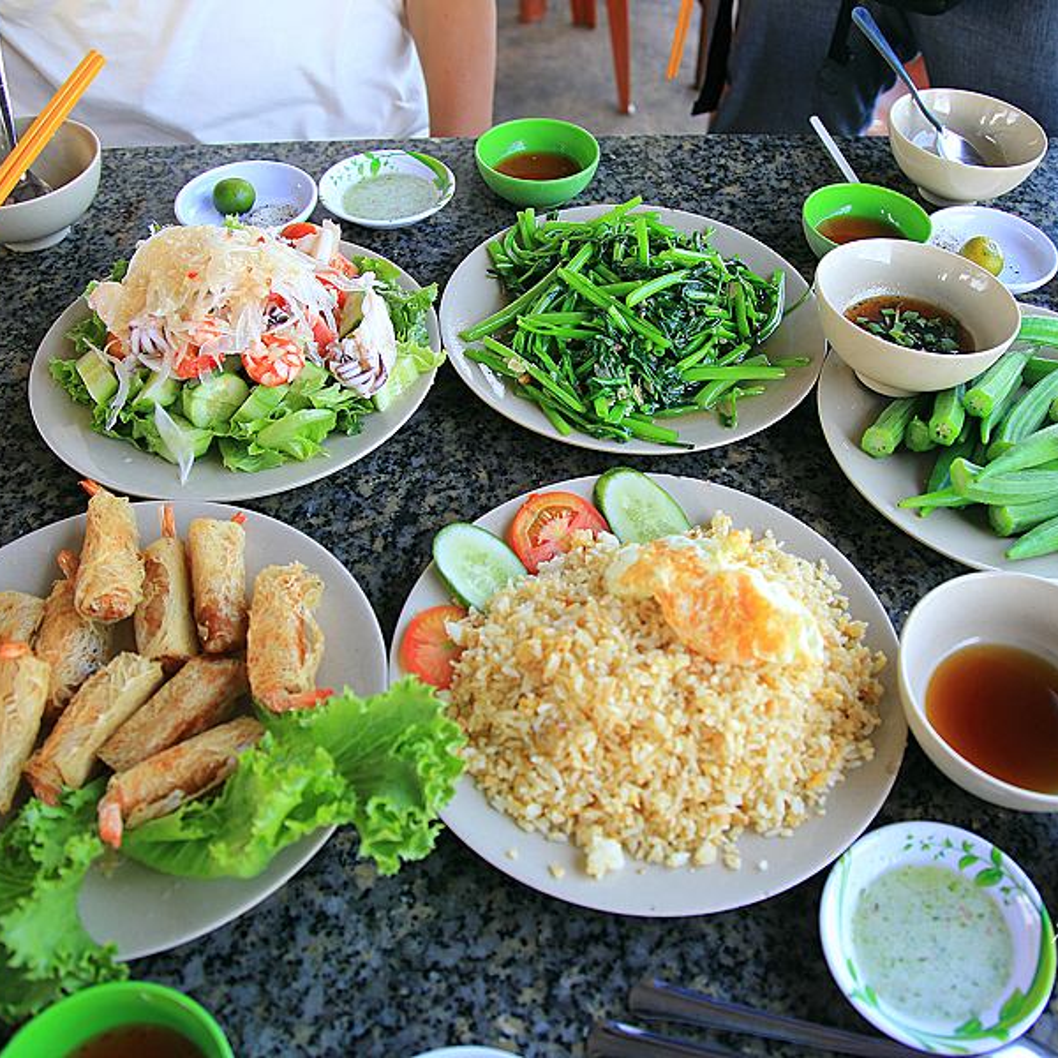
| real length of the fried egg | 10.2 centimetres. |
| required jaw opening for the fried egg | 5.8 centimetres. |
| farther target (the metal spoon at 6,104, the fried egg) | The metal spoon. |
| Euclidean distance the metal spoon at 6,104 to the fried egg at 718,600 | 57.8 centimetres. |
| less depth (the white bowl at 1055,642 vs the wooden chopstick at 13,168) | The white bowl. |
